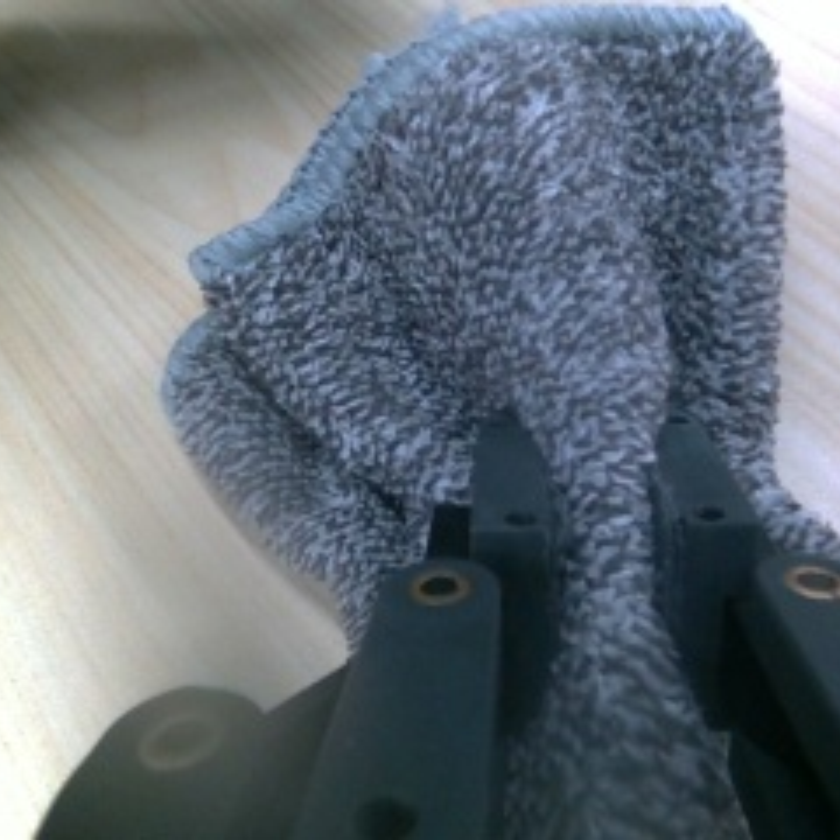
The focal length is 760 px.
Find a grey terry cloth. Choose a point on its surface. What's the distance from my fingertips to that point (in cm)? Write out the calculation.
Where the fingertips would meet: at (577, 463), depth ≈ 11.2 cm
Grey terry cloth: at (509, 253), depth ≈ 9.3 cm
Ahead = object depth - fingertip depth = 9.3 - 11.2 = -1.9 cm
Right of the fingertips ≈ -1.0 cm
Down from the fingertips ≈ -2.7 cm
Total distance = sqrt(ahead^2 + right^2 + down^2) = sqrt((-1.9)^2 + (-1.0)^2 + (-2.7)^2) = 3.4 cm
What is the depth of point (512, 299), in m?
0.094
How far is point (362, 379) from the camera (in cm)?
9.9
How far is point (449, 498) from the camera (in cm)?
9.3
